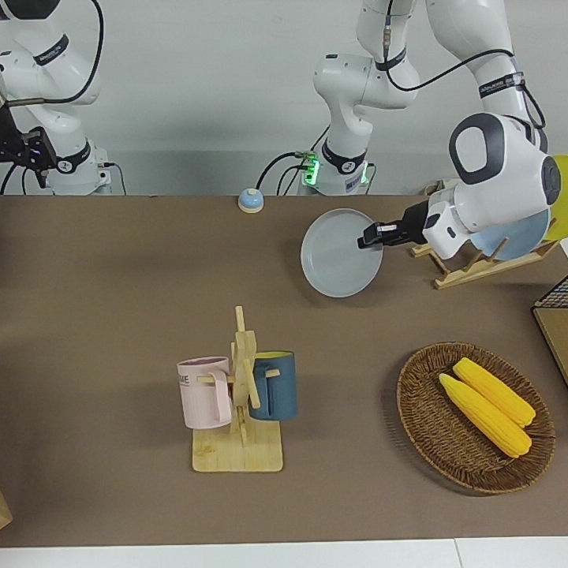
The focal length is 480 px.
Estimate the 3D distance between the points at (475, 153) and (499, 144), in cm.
3.4
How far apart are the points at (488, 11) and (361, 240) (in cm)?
42.5
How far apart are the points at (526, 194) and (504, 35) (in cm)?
28.0
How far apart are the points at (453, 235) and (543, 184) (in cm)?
14.5
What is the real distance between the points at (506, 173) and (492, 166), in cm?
2.3
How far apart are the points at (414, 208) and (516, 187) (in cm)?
17.4
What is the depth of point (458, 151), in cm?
77.2
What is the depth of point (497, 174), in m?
0.74
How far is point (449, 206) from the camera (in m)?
0.80
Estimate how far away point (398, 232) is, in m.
0.89
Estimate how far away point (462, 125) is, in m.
0.77
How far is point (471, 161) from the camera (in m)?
0.76
